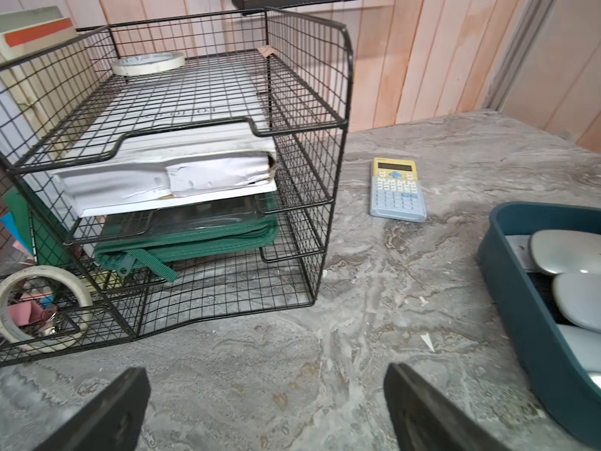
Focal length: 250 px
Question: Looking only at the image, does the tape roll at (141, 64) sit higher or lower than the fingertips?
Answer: higher

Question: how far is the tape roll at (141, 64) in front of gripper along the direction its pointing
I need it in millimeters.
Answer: 277 mm

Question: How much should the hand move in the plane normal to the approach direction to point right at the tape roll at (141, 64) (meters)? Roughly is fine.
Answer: 0.14 m left, 0.12 m up

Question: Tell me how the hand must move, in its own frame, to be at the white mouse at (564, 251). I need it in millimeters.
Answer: 327 mm right, 56 mm down, 175 mm forward

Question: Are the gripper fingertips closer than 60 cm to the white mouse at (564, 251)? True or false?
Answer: true

